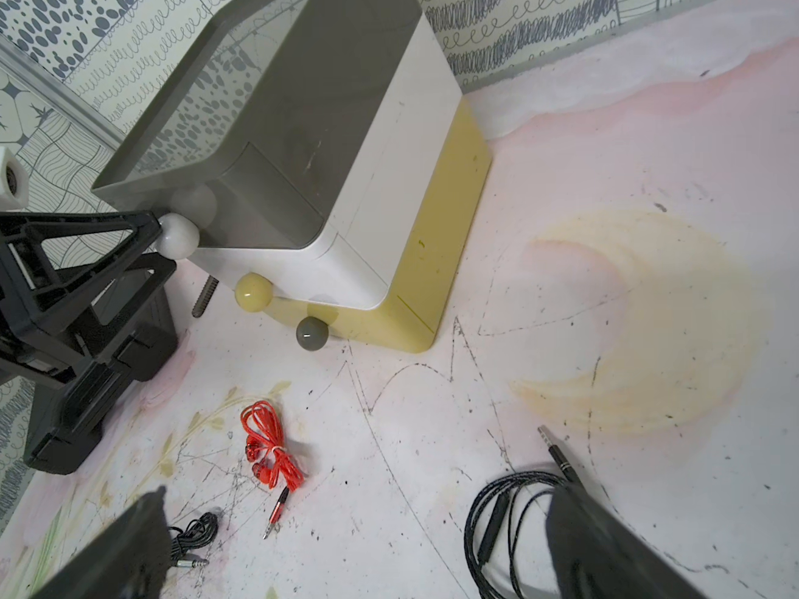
[request] In terms of the image's left and right, which way does the yellow knob at [254, 289] go to reach the mustard-yellow tier at [400, 324]? Format: JSON
[reply] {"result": "right"}
[request] Is the end effector positioned to the right of the dark grey knob at [310, 329]? Format: JSON
[reply] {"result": true}
[request] Is 39 cm forward too short, in the sense that the gripper's fingertips would stop short of the dark grey knob at [310, 329]? Format: JSON
[reply] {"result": false}
[request] Would going 30 cm forward take the gripper's fingertips beyond the mustard-yellow tier at [400, 324]? Format: JSON
[reply] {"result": true}
